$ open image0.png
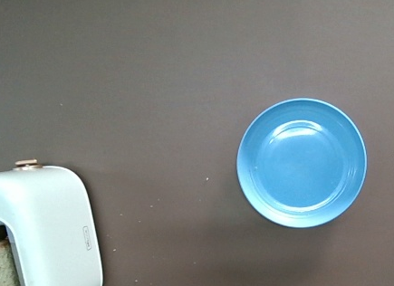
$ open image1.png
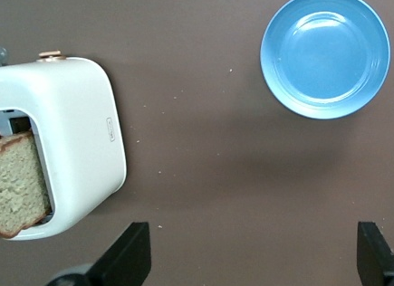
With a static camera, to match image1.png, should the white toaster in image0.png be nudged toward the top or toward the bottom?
Toward the top.
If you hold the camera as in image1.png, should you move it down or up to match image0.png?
Up.
